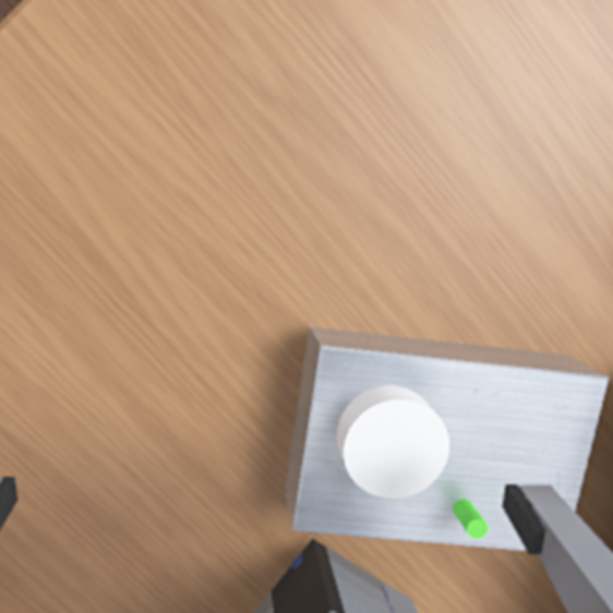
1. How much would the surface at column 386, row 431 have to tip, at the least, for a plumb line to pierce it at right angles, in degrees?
Approximately 0 deg
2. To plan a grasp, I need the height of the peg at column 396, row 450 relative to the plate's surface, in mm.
Approximately 10 mm
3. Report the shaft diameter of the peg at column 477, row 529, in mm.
Approximately 5 mm
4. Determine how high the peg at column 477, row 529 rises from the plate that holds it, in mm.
Approximately 10 mm
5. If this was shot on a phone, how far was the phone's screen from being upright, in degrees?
Approximately 75 deg
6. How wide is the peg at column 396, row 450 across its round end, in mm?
Approximately 25 mm
